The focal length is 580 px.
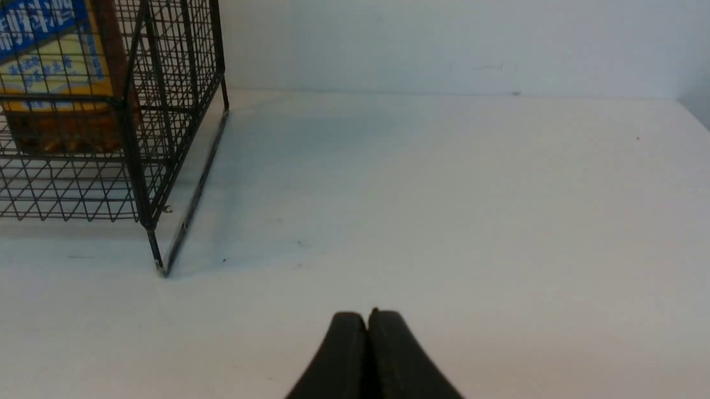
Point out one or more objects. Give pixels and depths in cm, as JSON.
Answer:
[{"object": "rack", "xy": [138, 154], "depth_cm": 33.3}, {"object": "white table", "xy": [471, 187], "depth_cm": 46.1}]

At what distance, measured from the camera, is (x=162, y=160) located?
399mm

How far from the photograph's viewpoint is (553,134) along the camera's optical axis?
53.3 centimetres

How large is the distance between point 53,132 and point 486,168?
32.9 cm

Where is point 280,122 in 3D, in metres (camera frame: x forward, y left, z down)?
(0.541, 0.069, -0.072)

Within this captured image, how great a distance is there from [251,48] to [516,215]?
0.309 meters

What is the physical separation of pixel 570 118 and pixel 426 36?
0.521 ft

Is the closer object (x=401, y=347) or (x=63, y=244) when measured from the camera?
(x=401, y=347)

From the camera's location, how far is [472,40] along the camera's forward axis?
567 millimetres

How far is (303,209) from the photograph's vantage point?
432 mm

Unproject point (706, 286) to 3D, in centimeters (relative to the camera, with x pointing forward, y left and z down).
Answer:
(37.8, -22.6, 5.6)

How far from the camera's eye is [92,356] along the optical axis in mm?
318

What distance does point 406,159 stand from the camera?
1.617 ft

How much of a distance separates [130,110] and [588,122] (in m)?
0.417

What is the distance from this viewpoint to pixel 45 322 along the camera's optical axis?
336 mm

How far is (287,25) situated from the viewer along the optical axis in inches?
22.09

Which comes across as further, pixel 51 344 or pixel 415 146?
pixel 415 146

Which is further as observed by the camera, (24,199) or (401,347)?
(24,199)
